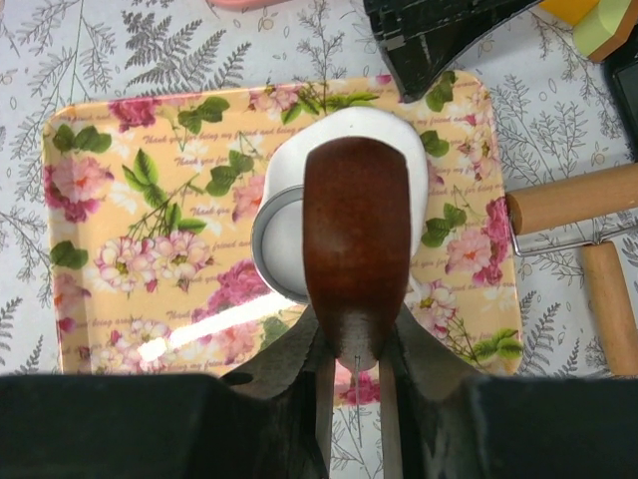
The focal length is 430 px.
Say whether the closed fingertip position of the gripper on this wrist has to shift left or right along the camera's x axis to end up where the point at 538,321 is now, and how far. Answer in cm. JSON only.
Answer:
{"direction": "right", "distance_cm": 14.3}

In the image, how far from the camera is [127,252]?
0.297 meters

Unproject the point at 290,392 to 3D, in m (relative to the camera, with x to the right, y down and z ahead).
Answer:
(-0.004, 0.022, 0.063)

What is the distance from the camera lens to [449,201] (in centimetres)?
29.5

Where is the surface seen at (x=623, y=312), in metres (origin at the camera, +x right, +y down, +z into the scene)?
(0.202, 0.049, 0.266)

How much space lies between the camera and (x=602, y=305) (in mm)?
273

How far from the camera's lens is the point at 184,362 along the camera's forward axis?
0.955 feet

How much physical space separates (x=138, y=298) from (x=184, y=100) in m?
0.134

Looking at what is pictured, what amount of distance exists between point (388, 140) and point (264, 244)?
10.7cm

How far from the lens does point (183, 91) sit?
0.308m

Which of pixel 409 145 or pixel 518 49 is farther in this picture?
pixel 518 49

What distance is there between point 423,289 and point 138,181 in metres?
0.206

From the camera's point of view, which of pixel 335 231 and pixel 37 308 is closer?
pixel 335 231

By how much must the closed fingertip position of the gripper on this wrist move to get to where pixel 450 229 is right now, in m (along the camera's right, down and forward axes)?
(0.078, -0.027, 0.145)

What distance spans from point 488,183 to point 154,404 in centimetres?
29.1

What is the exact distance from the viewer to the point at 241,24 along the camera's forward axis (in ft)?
1.017

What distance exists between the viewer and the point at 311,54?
30.8 centimetres

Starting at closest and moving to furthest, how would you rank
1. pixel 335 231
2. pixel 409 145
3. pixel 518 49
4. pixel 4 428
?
pixel 4 428 → pixel 335 231 → pixel 409 145 → pixel 518 49

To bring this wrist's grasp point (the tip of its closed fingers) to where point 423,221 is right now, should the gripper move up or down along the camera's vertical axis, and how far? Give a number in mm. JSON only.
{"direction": "up", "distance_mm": 33}

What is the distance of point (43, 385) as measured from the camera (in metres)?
0.036

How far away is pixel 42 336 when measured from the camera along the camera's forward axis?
29.9 cm

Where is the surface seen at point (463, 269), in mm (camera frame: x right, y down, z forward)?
(100, 21, 291)

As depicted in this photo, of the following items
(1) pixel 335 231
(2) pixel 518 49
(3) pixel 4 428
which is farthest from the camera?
(2) pixel 518 49

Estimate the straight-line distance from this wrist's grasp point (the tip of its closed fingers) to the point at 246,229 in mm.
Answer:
162

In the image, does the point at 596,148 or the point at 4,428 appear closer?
the point at 4,428

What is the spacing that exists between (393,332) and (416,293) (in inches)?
7.79

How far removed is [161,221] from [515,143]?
253 millimetres
